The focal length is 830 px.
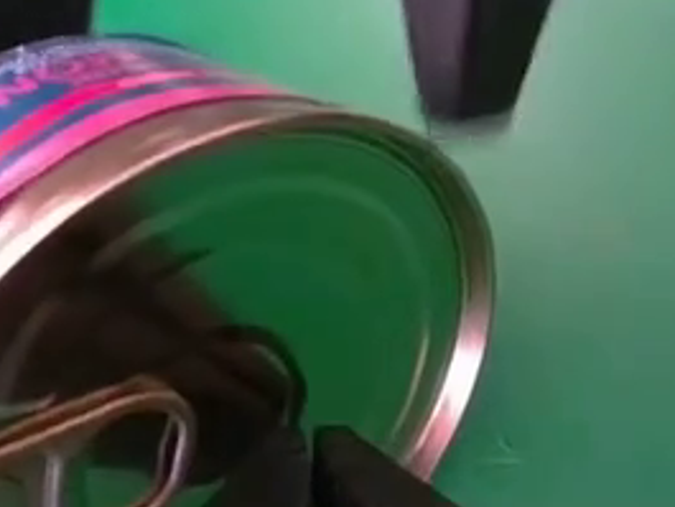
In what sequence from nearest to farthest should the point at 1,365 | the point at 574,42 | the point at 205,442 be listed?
the point at 1,365, the point at 205,442, the point at 574,42

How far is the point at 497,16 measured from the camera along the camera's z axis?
80 millimetres

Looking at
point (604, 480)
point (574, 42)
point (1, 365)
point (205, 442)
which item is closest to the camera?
point (1, 365)

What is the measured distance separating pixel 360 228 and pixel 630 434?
6.4cm

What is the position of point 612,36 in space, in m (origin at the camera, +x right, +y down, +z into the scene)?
(0.056, -0.044, 0.183)

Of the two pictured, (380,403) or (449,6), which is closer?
(449,6)

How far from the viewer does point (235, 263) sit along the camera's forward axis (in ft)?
0.28

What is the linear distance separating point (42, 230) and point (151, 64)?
0.087 ft

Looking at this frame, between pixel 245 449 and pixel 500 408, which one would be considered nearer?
pixel 245 449

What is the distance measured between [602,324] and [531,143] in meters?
0.04

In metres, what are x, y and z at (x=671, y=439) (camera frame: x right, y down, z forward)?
(0.050, 0.028, 0.129)

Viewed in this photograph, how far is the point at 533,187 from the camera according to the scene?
0.16m

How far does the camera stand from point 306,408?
10.1cm

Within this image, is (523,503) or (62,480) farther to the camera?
(523,503)

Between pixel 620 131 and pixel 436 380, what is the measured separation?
0.08 meters

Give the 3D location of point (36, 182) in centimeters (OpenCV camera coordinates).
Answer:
(-2.8, -0.7, 7.4)

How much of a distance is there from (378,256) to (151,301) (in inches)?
1.14

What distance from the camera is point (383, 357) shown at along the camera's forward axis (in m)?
0.11

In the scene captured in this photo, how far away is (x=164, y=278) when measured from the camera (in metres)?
0.08

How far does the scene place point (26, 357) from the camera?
0.07m

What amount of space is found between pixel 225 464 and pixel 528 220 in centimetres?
8.6

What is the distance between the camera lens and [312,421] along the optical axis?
0.336 ft

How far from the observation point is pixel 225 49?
212 millimetres
